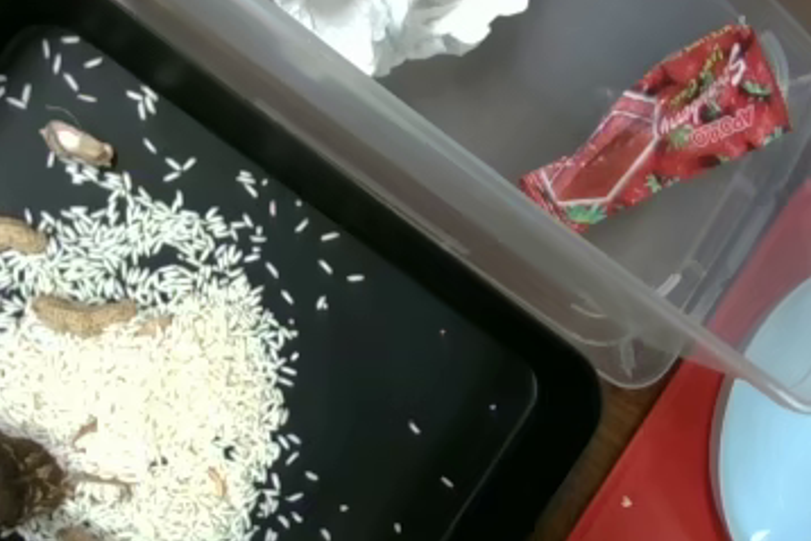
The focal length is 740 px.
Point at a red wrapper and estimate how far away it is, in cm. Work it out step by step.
Position in the image: (701, 112)
Edges: (628, 91), (673, 182)
Apparent size = √((673 − 628)² + (182 − 91)²) = 102 px
Physical size ≈ 4.3 cm
Distance = focal length × physical size ÷ apparent size = 740 × 4.3 ÷ 102 = 31.2 cm
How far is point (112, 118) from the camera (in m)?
0.27
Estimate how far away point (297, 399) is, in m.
0.30
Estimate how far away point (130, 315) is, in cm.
27.7
